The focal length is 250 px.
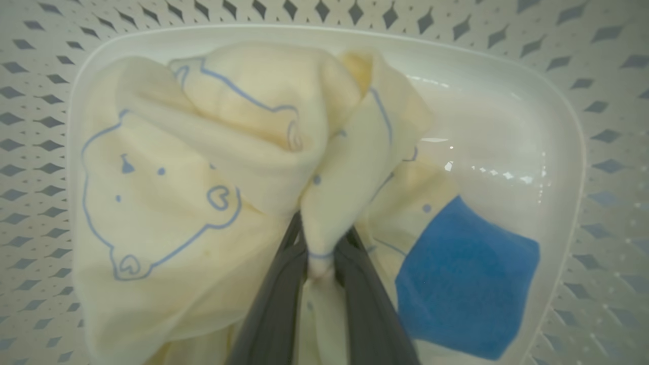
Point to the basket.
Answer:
(598,168)

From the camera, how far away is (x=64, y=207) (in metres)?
0.170

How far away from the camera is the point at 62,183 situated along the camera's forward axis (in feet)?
0.549

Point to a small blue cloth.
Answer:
[467, 278]

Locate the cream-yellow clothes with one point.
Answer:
(167,183)

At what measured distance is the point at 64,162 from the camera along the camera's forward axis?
16.7cm

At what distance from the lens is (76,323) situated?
15.6 centimetres

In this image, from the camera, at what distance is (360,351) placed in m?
0.064

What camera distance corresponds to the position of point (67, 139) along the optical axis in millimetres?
166
